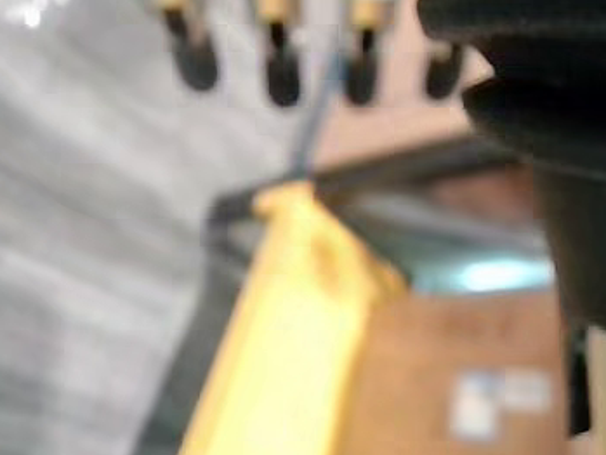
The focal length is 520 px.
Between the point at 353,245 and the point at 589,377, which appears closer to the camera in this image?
the point at 589,377

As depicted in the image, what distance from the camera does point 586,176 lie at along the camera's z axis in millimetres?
70

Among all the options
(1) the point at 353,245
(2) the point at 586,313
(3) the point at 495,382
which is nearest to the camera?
(2) the point at 586,313

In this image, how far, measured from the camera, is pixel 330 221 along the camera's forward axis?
632 millimetres

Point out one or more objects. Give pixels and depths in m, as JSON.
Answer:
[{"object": "white label", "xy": [474, 407], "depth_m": 0.507}]

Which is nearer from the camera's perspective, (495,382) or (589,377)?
(589,377)

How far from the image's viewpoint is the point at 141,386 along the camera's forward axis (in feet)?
2.171

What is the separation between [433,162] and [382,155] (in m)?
0.072

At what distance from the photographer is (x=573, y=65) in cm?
6.6

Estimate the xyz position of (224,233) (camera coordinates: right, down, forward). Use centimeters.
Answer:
(-11.4, 0.8, 77.7)

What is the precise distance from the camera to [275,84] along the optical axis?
15.4 centimetres

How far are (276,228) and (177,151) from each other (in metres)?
0.222

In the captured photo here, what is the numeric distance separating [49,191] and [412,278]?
45.9 cm

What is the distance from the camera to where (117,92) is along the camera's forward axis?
2.236ft

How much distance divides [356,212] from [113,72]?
369 millimetres

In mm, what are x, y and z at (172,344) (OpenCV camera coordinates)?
(-170, 154, 698)

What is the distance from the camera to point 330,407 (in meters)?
0.593

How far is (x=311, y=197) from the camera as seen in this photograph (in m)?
0.600
